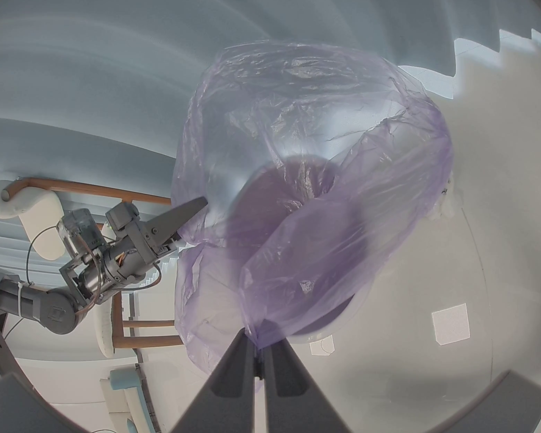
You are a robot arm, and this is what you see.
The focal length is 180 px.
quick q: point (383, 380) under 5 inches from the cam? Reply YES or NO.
NO
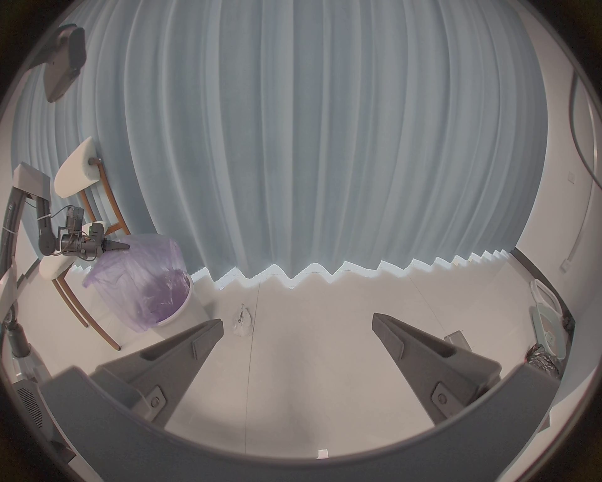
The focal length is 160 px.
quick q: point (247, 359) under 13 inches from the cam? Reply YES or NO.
NO
